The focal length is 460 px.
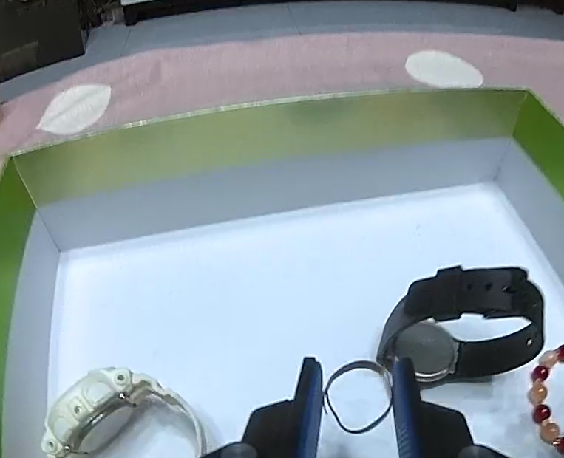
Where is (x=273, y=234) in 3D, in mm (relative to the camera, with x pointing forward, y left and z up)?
(242, 5, -3)

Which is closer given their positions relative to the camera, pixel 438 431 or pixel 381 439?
pixel 438 431

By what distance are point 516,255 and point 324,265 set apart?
10.8cm

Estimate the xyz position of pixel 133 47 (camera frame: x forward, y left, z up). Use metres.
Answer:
(1.426, 0.529, 0.621)

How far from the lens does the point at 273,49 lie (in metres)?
0.390

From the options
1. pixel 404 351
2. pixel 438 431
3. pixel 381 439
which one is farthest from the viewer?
pixel 404 351

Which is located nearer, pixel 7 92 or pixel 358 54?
pixel 358 54

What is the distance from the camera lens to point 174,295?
219mm

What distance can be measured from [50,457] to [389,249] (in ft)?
0.616

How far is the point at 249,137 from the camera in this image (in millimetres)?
212

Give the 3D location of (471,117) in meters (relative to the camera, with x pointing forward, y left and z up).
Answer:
(0.224, -0.100, 0.062)

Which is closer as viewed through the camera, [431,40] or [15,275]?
[15,275]

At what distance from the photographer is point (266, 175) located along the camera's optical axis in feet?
0.758

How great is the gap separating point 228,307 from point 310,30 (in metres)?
1.437

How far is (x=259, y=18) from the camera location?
1536mm

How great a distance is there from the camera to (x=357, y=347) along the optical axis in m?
0.196

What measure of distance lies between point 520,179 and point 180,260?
7.74 inches

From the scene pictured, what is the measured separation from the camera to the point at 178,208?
0.235m

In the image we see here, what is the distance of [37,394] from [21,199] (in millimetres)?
91

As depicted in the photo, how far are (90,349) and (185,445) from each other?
0.068 meters

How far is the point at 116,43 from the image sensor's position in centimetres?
146.9

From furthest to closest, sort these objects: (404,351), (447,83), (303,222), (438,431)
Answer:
(447,83) > (303,222) > (404,351) > (438,431)

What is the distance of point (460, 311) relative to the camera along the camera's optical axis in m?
0.145
